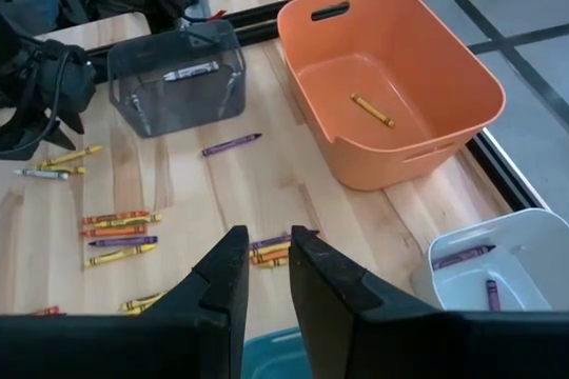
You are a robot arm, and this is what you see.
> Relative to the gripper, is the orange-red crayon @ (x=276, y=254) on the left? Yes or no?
No.
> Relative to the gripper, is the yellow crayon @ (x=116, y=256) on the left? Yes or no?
Yes.
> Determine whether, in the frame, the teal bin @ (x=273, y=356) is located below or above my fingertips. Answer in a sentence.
In the frame, the teal bin @ (x=273, y=356) is below the fingertips.
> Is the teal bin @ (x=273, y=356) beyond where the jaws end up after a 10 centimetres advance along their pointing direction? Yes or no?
Yes.
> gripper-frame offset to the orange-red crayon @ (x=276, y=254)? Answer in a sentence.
Go 3.0 centimetres right, 16.3 centimetres down and 26.3 centimetres forward.
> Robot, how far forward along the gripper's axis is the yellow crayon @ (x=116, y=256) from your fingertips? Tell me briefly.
About 28.1 centimetres.
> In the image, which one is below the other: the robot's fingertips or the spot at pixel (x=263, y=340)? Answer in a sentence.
In the image, the spot at pixel (x=263, y=340) is below the robot's fingertips.
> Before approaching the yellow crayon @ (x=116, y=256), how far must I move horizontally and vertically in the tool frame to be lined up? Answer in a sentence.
In the gripper's frame, pointing the fingers straight at the yellow crayon @ (x=116, y=256) calls for a shift of 17.1 centimetres left and 17.7 centimetres down.
